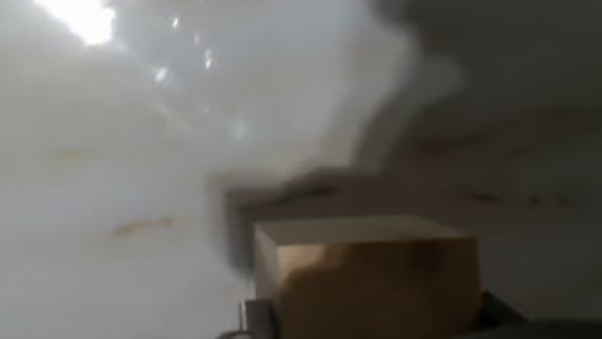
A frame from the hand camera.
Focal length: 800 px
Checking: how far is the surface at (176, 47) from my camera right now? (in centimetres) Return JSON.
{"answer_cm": 27.2}

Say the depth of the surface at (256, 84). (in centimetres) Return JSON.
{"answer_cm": 27.8}

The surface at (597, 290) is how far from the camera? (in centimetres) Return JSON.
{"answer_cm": 30.6}

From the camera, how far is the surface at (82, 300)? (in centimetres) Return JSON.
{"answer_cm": 28.9}

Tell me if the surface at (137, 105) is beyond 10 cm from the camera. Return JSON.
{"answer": true}

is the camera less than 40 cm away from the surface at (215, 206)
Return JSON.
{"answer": true}

